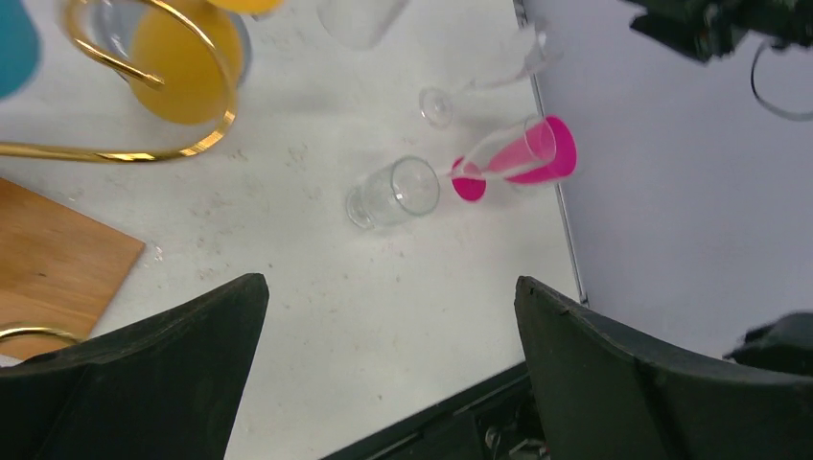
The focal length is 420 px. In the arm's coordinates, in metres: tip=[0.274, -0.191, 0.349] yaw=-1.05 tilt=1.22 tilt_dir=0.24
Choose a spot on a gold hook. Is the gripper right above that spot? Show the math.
Gold hook: pixel (46, 153)
Spot straight below the gripper: (200, 313)
Offset right in the picture ≈ -0.143 m
Offset up in the picture ≈ 0.134 m
Picture right, in the arm's axes = (cos(yaw), sin(yaw)) = (cos(-1.05), sin(-1.05)) = (0.498, -0.867)
Picture up, in the arm's axes = (-sin(yaw), cos(yaw)) = (0.867, 0.498)
Move = offset right × picture right + offset up × picture up = -0.143 × (0.498, -0.867) + 0.134 × (0.867, 0.498) = (0.045, 0.191) m
Target = tip + move = (0.274, -0.191) + (0.045, 0.191) = (0.319, 0.000) m
Length of the move = √(0.045² + 0.191²) = 0.196 m
Lined up (within 0.02 m)? 0.196 ≥ 0.02, so no
